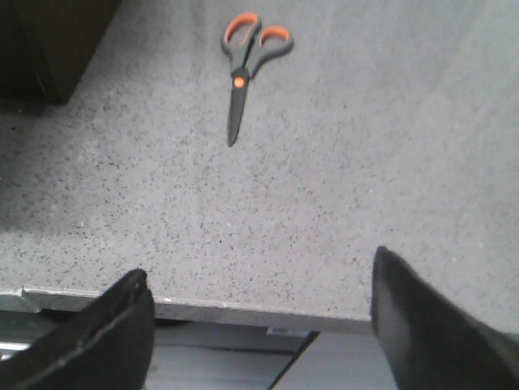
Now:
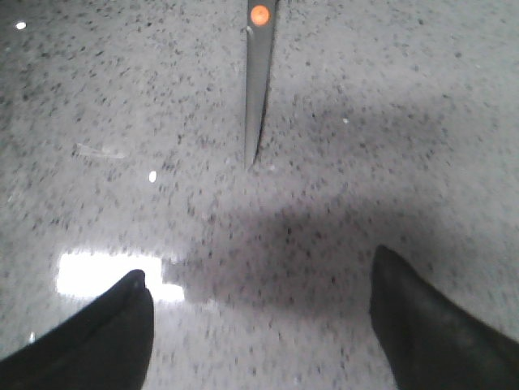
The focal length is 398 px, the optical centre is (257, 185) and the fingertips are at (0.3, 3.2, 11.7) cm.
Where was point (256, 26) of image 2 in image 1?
[237, 87]
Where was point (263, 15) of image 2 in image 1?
[240, 82]
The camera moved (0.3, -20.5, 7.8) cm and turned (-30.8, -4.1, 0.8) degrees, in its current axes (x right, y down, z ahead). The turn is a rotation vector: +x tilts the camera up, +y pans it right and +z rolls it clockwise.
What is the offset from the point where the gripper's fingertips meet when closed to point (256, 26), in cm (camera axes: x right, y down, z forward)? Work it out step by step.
Same point in image 1: (237, 87)
Lens distortion: small
With the camera's turn undone = (237, 87) rotated by (30.8, 4.1, -0.8) degrees = (260, -207)
Disparity in y = -207 - 26 = -233 px
Pixels from centre = -207 - 185 = -392 px
Depth = (focal length * move down - pixels from centre * move ahead) / disparity = (398 * (-20.5) - (-392) * 7.8) / (-233) = (-8159 - (-3057.6)) / (-233) = -5101.4 / (-233) = 21.9 cm
Right of the camera = (x - centre x) * depth / focal length = (256 - 257) * 21.9 / 398 = -0.1 cm
Down from the camera = (y - centre y) * depth / focal length = (26 - 185) * 21.9 / 398 = -8.7 cm
From the fingertips = (right, down, depth) - fingertips = (-0.1, -8.7, 21.9) - (0.3, 3.2, 11.7) = (-0.4, -11.9, 10.2) cm
Between the fingers? no
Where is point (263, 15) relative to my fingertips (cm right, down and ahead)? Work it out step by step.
Same point in image 1: (240, 82)
Lens distortion: small
With the camera's turn undone = (240, 82) rotated by (30.8, 4.1, -0.8) degrees = (264, -217)
Disparity in y = -217 - 15 = -232 px
Pixels from centre = -217 - 185 = -402 px
Depth = (focal length * move down - pixels from centre * move ahead) / disparity = (398 * (-20.5) - (-402) * 7.8) / (-232) = (-8159 - (-3135.6)) / (-232) = -5023.4 / (-232) = 21.7 cm
Right of the camera = (x - centre x) * depth / focal length = (263 - 257) * 21.7 / 398 = 0.3 cm
Down from the camera = (y - centre y) * depth / focal length = (15 - 185) * 21.7 / 398 = -9.3 cm
From the fingertips = (right, down, depth) - fingertips = (0.3, -9.3, 21.7) - (0.3, 3.2, 11.7) = (0.0, -12.5, 10.0) cm
Between the fingers? no
